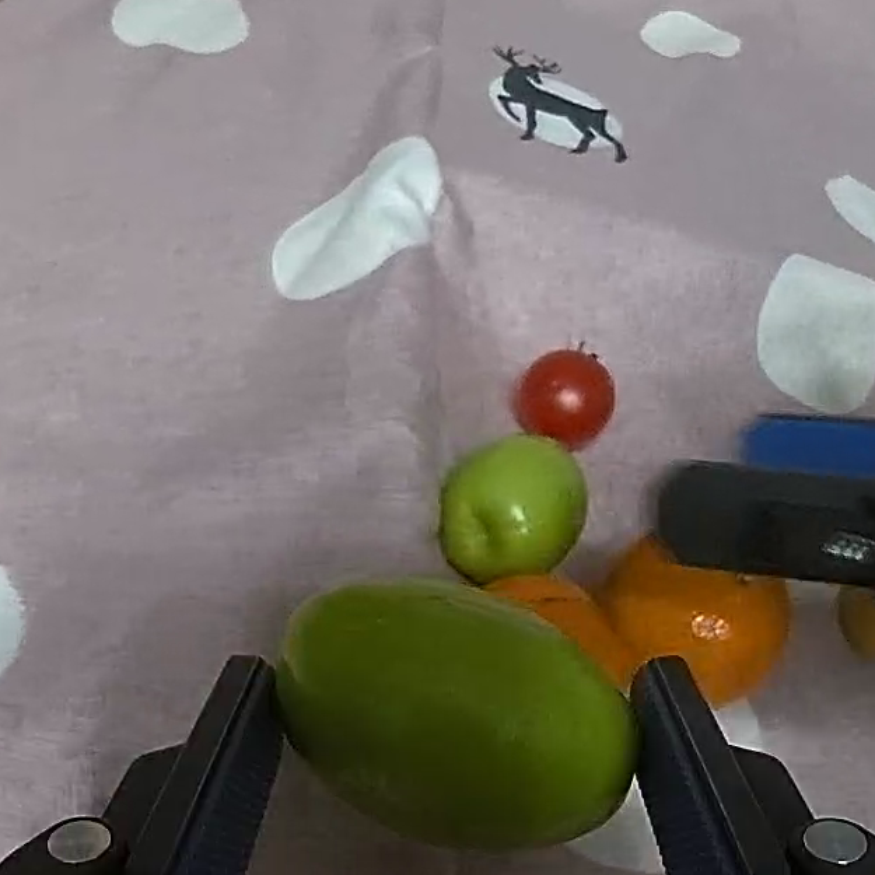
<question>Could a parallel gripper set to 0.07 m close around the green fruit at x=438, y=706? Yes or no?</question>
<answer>Yes.</answer>
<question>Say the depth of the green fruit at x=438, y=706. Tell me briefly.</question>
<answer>I'd estimate 0.098 m.</answer>
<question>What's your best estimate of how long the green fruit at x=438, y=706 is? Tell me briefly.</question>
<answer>It's about 0.048 m long.</answer>
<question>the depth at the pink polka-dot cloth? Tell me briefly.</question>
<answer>Approximately 0.230 m.</answer>
